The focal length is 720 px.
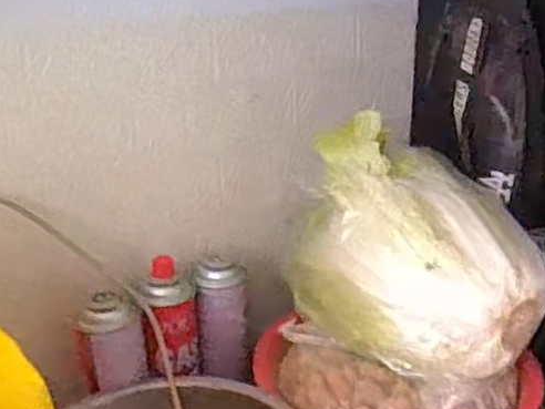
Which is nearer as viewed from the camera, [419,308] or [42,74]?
[419,308]

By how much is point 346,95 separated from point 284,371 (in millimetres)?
346

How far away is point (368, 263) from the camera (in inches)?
25.62

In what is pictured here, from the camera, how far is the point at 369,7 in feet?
2.785

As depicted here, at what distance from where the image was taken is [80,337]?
74.0 cm

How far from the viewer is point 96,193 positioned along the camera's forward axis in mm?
806

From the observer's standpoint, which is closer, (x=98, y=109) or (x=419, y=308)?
(x=419, y=308)

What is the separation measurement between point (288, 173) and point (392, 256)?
10.79 inches

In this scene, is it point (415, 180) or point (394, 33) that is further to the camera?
point (394, 33)

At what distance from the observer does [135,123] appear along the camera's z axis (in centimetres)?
80.7

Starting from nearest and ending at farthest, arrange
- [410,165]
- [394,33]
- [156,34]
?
[410,165]
[156,34]
[394,33]

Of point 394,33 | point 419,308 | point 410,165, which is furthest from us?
point 394,33

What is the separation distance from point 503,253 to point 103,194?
435mm

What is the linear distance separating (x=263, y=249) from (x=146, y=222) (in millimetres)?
148

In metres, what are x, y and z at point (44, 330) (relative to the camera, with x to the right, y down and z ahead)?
(-0.248, 0.138, 0.805)

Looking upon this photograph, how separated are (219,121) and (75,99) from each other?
161mm

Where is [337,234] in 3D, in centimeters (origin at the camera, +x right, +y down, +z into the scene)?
(6.3, 2.9, 69.6)

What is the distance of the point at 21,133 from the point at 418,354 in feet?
1.484

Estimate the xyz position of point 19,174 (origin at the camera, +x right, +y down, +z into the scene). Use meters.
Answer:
(-0.260, -0.031, 0.761)

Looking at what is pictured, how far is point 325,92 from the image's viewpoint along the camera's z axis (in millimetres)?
871

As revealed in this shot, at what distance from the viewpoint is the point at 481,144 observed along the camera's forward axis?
75.2 centimetres

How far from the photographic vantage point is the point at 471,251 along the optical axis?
2.064 feet

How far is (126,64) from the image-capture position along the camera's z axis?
781 mm
